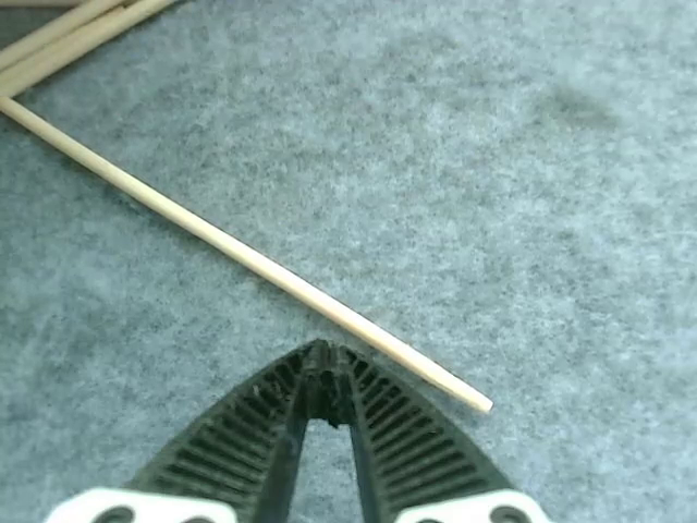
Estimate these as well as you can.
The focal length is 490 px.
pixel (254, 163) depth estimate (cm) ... 17
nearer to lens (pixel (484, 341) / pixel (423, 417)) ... pixel (423, 417)
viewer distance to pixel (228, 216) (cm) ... 16
